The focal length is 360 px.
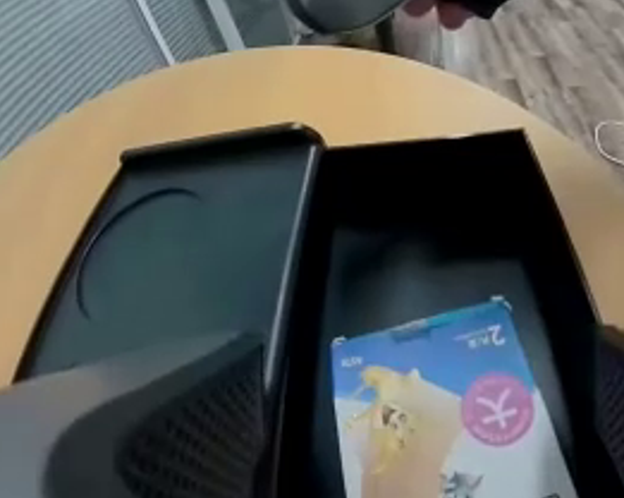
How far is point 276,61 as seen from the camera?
1.452 feet

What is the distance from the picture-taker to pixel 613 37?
1264 mm

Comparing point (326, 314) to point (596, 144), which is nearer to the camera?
point (326, 314)

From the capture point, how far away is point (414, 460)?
6.19 inches

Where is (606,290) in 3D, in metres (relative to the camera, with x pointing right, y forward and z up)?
(0.156, 0.157, -0.032)

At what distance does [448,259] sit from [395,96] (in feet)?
0.64

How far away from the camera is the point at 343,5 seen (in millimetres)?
92

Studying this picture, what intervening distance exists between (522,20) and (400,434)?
92.94 inches

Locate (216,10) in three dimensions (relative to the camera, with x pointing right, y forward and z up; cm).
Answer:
(-43.2, 126.5, 90.4)

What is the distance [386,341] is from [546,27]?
7.312 ft

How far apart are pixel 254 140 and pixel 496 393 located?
18.4 cm

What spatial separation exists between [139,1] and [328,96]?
1048 mm

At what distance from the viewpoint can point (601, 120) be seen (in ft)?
3.48

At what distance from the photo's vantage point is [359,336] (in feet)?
0.66

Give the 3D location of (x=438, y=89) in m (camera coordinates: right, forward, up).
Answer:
(0.117, 0.306, 0.152)

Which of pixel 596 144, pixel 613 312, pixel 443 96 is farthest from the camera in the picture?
pixel 596 144

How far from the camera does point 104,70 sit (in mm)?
947

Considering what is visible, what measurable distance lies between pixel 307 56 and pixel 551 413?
0.45 metres

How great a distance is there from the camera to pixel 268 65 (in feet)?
1.45

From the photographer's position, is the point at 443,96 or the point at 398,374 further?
the point at 443,96

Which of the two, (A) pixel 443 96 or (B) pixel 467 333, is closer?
(B) pixel 467 333

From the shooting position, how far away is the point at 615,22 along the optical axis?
131.0 centimetres

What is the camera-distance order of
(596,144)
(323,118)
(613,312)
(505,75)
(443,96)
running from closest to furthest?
1. (613,312)
2. (443,96)
3. (323,118)
4. (596,144)
5. (505,75)
